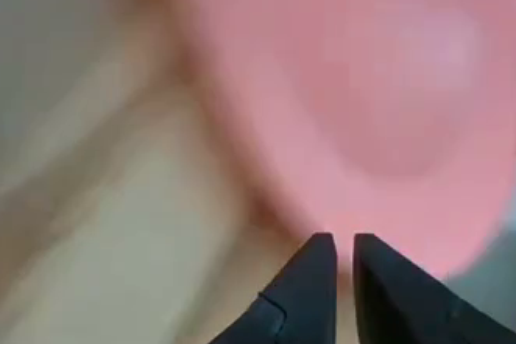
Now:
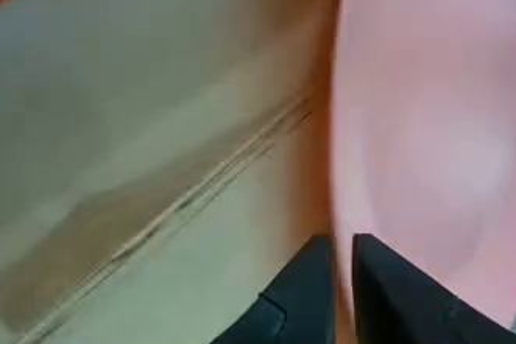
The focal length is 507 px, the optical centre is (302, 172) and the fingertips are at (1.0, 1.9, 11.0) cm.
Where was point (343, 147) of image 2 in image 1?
[253, 90]
